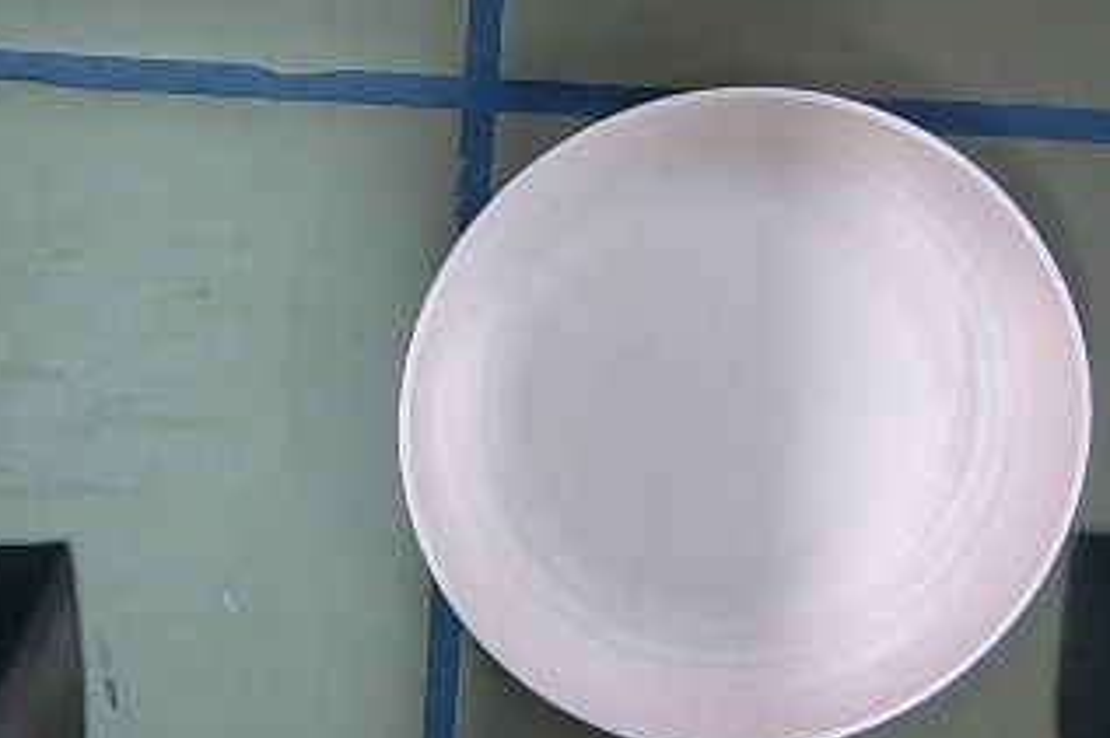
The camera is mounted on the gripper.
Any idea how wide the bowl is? ~19.9 cm
